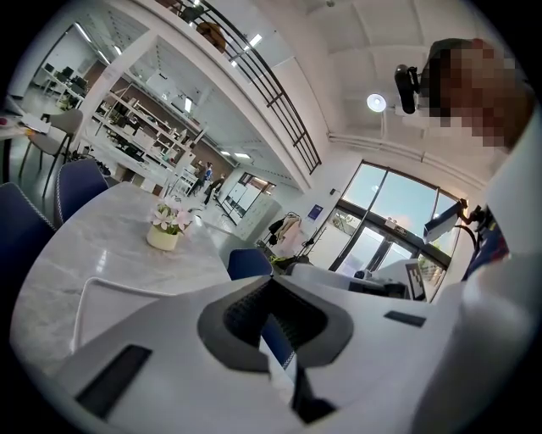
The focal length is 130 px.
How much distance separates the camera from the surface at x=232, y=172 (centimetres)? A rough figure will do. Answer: 569 cm
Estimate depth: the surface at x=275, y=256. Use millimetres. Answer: 3346 mm
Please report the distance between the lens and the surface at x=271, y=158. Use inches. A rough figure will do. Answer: 141 in
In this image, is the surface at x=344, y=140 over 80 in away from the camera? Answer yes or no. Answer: yes
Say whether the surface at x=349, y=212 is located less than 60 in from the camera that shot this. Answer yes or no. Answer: no
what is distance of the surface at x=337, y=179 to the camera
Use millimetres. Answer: 3790 mm
